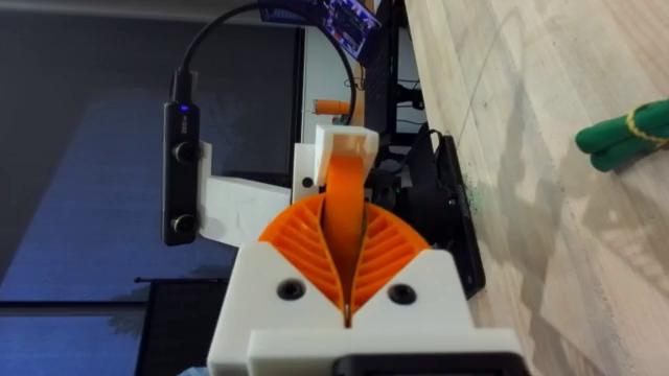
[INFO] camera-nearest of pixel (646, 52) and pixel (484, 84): pixel (646, 52)
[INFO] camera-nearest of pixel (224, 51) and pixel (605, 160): pixel (605, 160)
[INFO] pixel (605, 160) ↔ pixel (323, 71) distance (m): 2.3
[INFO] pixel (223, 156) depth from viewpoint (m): 2.2
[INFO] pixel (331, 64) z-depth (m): 2.4
